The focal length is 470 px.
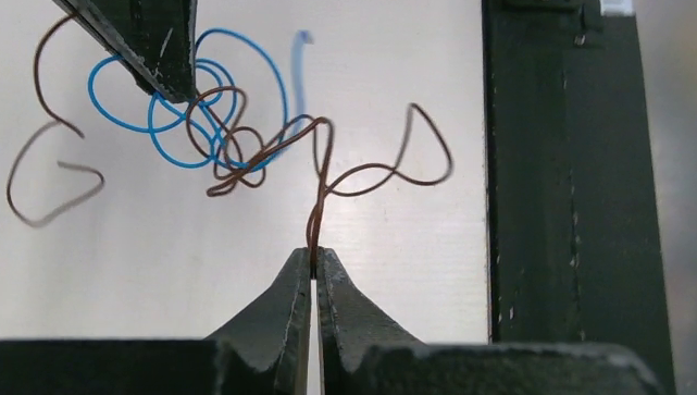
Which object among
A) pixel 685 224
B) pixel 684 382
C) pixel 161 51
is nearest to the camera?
pixel 161 51

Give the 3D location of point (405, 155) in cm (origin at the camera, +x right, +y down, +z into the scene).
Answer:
(4.6, -3.5, 39.0)

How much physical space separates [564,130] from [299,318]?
0.370 m

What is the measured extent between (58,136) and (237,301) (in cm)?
21.0

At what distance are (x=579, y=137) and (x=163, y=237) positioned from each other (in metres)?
0.348

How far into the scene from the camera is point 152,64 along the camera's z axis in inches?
7.51

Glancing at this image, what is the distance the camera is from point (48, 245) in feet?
1.192

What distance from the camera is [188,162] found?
0.383m

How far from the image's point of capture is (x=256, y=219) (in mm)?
373

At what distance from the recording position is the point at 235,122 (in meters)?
0.393

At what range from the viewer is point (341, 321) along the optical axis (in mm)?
87

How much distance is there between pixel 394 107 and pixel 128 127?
0.224 meters

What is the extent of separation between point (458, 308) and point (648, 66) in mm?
269

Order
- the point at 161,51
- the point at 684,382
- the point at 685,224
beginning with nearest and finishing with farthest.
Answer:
the point at 161,51 < the point at 684,382 < the point at 685,224

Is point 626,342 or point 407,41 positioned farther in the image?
point 407,41

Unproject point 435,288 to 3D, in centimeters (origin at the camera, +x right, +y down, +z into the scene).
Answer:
(6.6, 7.0, 36.4)

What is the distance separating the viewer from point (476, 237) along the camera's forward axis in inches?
14.74

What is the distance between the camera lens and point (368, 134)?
1.291ft

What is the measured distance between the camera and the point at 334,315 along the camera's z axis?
0.299 feet

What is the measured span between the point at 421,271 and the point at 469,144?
112 millimetres

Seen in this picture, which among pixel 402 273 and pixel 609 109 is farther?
pixel 609 109

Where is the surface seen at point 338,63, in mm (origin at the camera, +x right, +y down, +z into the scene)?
(-9, -116, 409)

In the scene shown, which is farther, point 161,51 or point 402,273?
point 402,273
